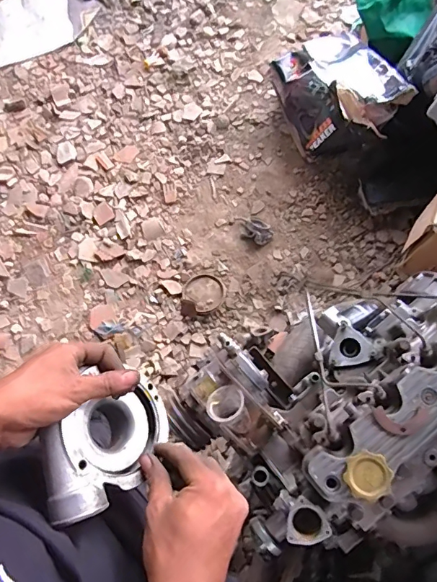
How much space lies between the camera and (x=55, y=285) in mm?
1473

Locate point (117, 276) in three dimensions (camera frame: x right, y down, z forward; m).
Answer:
(-0.345, -0.048, 1.498)

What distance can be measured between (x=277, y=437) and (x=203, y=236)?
82.6 centimetres

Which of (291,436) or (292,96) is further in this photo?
(292,96)

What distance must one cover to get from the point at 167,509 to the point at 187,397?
1.536 feet

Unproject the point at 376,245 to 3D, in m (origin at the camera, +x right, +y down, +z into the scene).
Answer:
(0.544, -0.157, 1.513)

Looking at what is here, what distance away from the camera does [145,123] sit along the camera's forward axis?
1653 millimetres

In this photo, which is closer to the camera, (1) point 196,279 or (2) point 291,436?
(2) point 291,436

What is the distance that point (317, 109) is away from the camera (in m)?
1.47

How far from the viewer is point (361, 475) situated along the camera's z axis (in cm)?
71.2

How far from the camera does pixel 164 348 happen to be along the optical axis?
56.41 inches

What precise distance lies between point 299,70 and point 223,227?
574 millimetres

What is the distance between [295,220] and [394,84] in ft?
1.67

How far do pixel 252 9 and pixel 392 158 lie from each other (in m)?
0.93

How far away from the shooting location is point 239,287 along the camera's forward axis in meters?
1.49

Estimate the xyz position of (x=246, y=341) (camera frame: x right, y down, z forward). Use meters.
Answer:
(0.087, 0.158, 1.387)

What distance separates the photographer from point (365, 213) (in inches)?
61.02

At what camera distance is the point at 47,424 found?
377mm

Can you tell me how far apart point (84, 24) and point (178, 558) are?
2018 millimetres

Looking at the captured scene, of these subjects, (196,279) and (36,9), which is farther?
(36,9)

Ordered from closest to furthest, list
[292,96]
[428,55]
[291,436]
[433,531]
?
1. [433,531]
2. [291,436]
3. [428,55]
4. [292,96]

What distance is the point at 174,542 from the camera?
1.136 ft

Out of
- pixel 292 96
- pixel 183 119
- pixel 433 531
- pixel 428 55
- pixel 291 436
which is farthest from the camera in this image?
pixel 183 119
